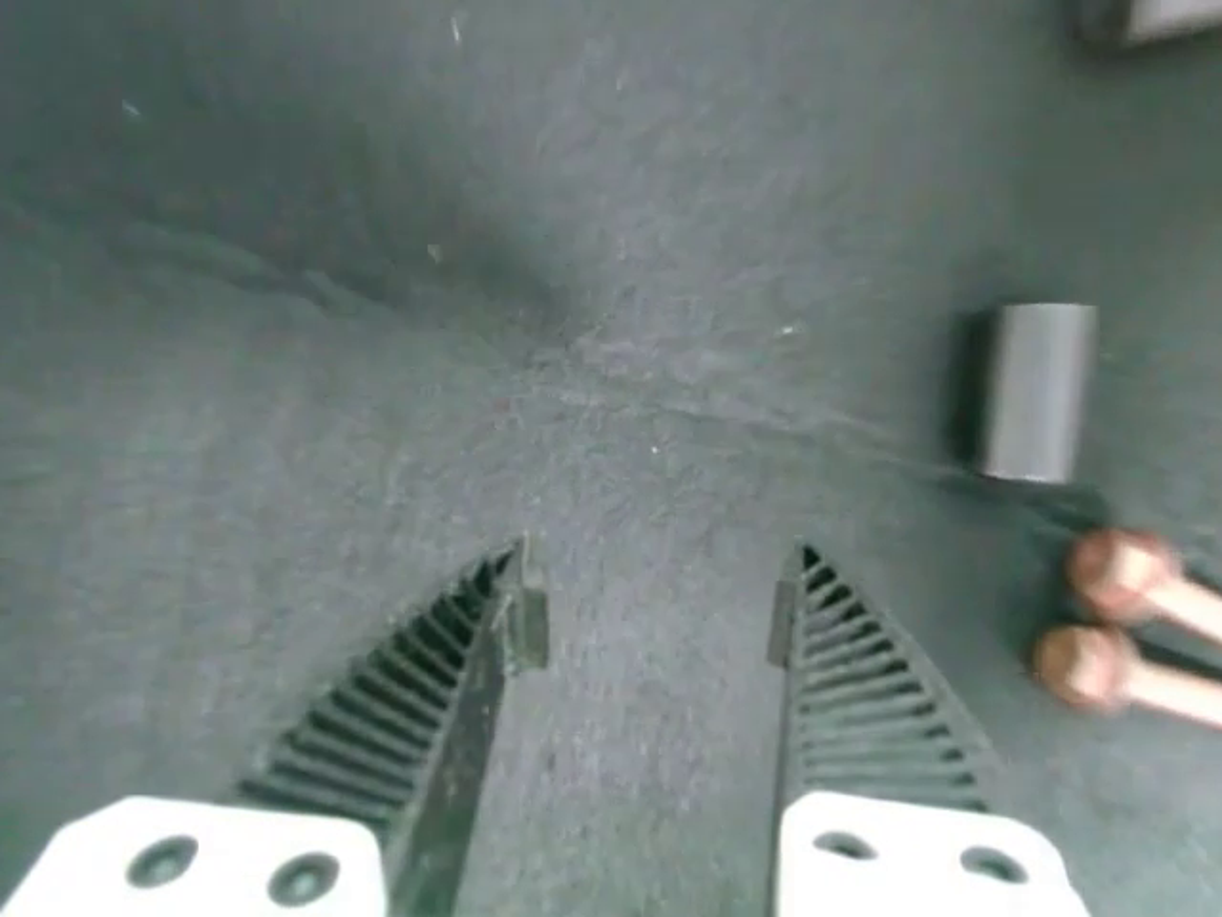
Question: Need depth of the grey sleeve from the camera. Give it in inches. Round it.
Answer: Roughly 6 inches from the viewpoint.

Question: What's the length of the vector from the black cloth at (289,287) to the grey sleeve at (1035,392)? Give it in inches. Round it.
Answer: I'd say 6 inches.

